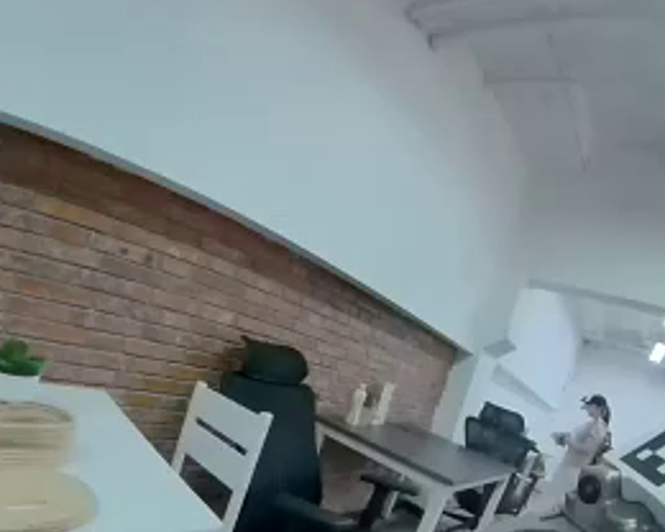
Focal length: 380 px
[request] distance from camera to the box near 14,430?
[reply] 44.0 cm
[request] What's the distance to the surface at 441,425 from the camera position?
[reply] 277.2 cm
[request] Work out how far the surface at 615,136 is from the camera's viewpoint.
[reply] 264.5 cm
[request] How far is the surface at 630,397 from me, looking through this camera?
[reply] 463.9 cm
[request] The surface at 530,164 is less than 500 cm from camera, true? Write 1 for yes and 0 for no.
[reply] 1
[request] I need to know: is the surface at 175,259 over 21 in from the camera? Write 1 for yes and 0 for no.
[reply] 1
